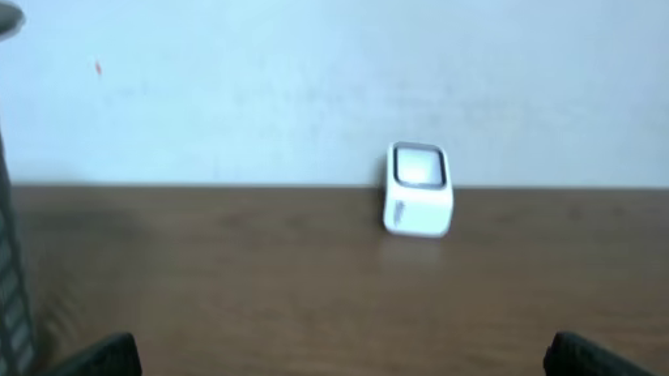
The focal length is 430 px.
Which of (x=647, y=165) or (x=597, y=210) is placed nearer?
(x=597, y=210)

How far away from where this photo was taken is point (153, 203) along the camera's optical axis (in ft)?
1.95

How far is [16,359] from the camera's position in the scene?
11.55 inches

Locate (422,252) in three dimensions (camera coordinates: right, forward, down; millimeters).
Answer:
(114, 547, 84)

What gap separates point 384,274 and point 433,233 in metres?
0.11

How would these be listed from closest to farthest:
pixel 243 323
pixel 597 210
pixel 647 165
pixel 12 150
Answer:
1. pixel 243 323
2. pixel 12 150
3. pixel 597 210
4. pixel 647 165

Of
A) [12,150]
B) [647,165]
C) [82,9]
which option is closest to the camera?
[82,9]

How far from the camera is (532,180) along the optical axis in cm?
73.3

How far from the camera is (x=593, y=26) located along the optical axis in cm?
61.7

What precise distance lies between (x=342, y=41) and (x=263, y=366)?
1.382 ft

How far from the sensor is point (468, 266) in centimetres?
52.7

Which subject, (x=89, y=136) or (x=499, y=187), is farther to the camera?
(x=499, y=187)

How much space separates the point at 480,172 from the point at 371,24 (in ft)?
1.00

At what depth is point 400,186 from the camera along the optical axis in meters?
0.56

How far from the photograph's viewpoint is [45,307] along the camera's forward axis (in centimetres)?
41.6

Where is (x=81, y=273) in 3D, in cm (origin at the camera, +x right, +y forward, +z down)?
(-27.7, 46.1, 9.4)

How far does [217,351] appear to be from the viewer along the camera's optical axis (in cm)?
38.7

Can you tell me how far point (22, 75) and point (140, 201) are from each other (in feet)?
0.70

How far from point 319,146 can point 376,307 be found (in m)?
0.28

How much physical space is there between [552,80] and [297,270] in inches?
19.03

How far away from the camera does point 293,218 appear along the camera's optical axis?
59.0 centimetres

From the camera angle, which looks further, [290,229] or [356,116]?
[356,116]

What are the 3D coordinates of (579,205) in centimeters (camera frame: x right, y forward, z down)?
(40.7, 69.6, 2.9)
